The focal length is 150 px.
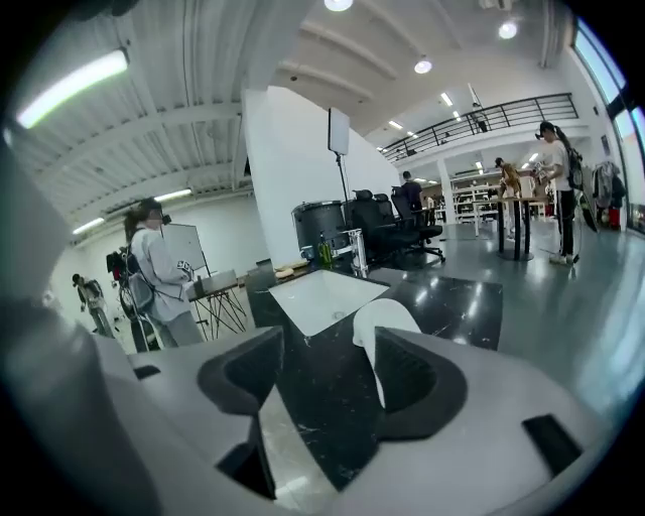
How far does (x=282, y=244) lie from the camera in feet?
5.089

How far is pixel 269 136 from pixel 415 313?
1893mm

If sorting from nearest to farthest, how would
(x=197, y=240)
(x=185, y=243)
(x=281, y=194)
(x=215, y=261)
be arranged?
(x=281, y=194)
(x=185, y=243)
(x=197, y=240)
(x=215, y=261)

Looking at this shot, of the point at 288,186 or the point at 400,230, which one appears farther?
the point at 400,230

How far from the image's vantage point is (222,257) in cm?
403.3

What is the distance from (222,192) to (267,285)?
4.676 meters

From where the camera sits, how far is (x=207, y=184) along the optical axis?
3269mm

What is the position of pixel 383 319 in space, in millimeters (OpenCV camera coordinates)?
(97, 107, 225)

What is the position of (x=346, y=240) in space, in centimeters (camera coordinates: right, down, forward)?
(28.7, -17.2, 187.6)

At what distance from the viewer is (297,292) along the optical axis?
1.895ft

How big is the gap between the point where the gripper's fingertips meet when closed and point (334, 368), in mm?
175

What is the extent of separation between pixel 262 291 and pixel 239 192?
457.0 centimetres

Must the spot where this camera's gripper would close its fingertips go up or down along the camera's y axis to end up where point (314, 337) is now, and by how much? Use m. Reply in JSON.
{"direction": "down", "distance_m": 0.126}

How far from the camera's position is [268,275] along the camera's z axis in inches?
35.62

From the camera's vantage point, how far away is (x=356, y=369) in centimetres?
20.5

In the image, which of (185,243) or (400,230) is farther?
(185,243)

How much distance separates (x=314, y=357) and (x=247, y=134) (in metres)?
1.862

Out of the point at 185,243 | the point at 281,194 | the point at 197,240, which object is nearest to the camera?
the point at 281,194

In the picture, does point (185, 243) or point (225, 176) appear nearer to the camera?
point (185, 243)

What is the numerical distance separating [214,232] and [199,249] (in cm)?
123.1

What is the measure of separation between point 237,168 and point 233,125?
49.77 inches

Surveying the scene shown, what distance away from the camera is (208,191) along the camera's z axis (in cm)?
370.4

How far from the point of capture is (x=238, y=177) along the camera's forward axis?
3361 millimetres

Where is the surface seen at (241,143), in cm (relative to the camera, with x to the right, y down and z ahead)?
(-139.5, -188.7, 207.3)

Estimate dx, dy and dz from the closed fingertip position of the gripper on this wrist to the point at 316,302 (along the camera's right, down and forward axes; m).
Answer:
(-0.013, 0.102, 0.362)

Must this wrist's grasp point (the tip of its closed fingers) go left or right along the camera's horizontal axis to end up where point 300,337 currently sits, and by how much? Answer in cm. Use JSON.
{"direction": "left", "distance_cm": 4.2}

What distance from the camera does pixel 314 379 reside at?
199mm
